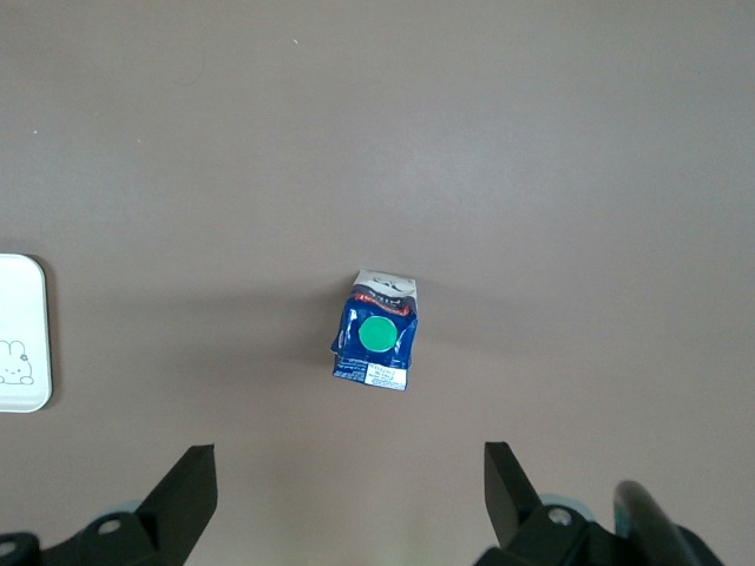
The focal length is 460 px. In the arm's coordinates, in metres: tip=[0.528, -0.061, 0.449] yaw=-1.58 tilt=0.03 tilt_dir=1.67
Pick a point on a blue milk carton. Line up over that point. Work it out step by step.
Blue milk carton: pixel (371, 347)
Where the gripper would land: (374, 316)
Error right in the image: about -0.004 m
Error up in the image: about -0.027 m
Image right, in the arm's axes = (cos(yaw), sin(yaw)) = (cos(-1.58), sin(-1.58)) = (-0.009, -1.000)
Image up, in the arm's axes = (-sin(yaw), cos(yaw)) = (1.000, -0.009)
Move = error right * image right + error up * image up = -0.004 * (-0.009, -1.000) + (-0.027) * (1.000, -0.009) = (-0.027, 0.004) m
New position = tip + move = (0.528, -0.061) + (-0.027, 0.004) = (0.501, -0.057) m
Distance to move = sqrt((-0.027)^2 + 0.004^2) = 0.027 m
Lined up before moving (within 0.02 m)? 0.027 >= 0.02, so no
